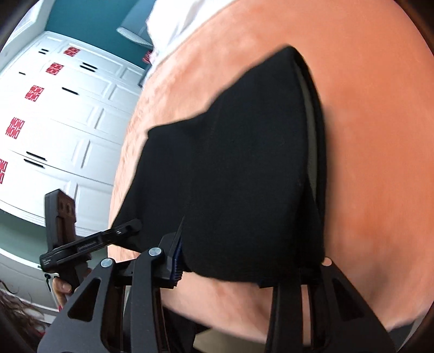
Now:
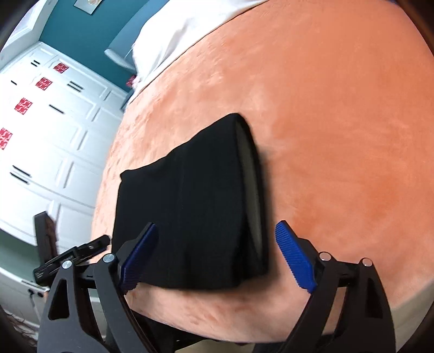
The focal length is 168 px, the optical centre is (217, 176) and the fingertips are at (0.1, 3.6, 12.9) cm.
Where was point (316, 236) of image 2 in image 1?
[387, 230]
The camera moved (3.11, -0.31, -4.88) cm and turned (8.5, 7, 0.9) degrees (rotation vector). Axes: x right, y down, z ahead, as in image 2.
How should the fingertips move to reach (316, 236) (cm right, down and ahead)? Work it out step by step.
Match in image 1: (387, 230)
Lens distortion: too large to triangulate
Depth ≈ 13.3 cm
Right of the camera ≈ 9.5 cm
Down from the camera ≈ 5.7 cm
From the fingertips = (right, down, depth) − fingertips = (9.5, 5.7, 13.3) − (0.1, 3.6, 12.9) = (9.4, 2.1, 0.4) cm
Between the fingers? no
